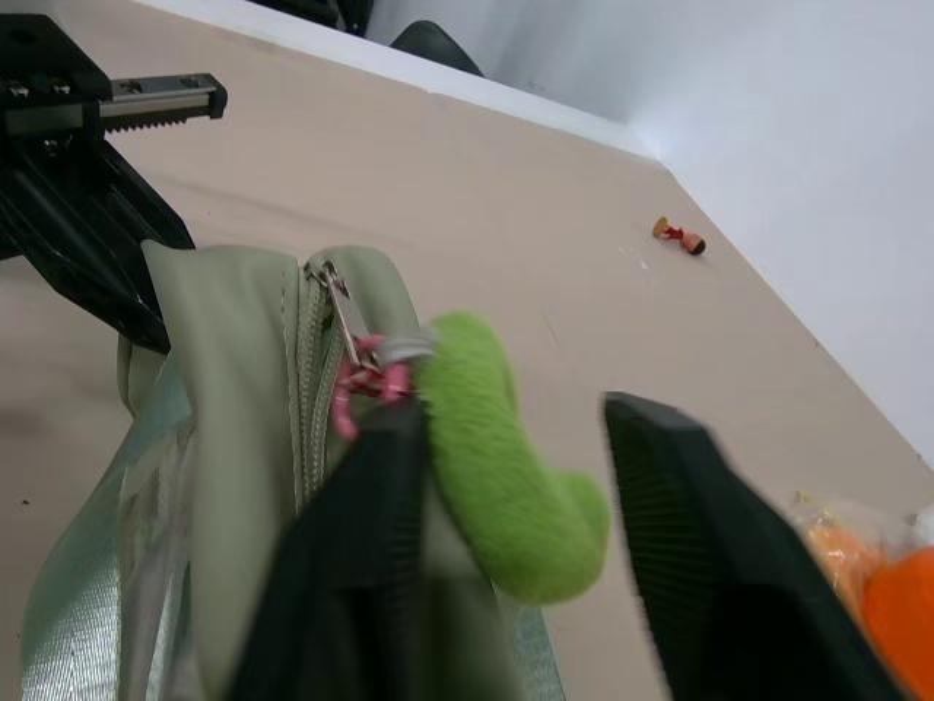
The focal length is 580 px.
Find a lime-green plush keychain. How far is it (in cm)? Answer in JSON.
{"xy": [505, 466], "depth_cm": 9.3}
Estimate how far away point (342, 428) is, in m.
0.100
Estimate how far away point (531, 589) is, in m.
0.089
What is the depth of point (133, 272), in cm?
14.9
